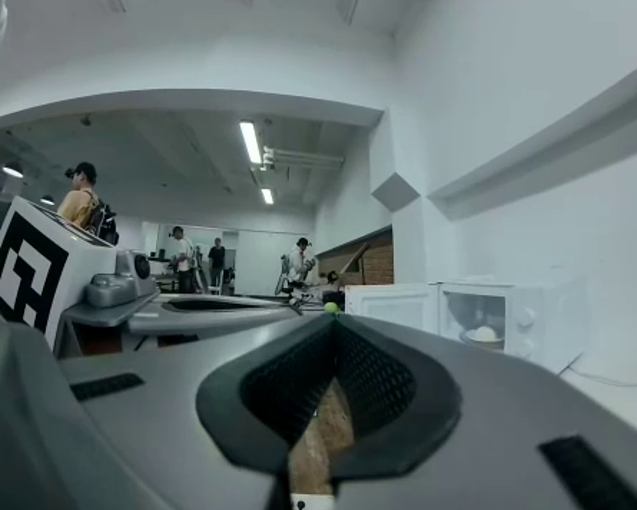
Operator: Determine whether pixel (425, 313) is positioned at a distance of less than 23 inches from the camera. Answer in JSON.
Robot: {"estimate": false}
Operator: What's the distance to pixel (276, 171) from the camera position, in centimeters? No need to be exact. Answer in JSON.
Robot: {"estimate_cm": 450}
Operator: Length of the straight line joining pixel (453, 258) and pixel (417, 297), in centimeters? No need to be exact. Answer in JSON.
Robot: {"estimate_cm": 55}
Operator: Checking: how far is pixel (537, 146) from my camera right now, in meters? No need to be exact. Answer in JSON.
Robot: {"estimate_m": 0.49}
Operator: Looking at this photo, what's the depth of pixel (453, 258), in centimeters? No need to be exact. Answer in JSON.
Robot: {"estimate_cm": 112}
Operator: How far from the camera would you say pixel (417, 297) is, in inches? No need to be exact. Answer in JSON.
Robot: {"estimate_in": 30}
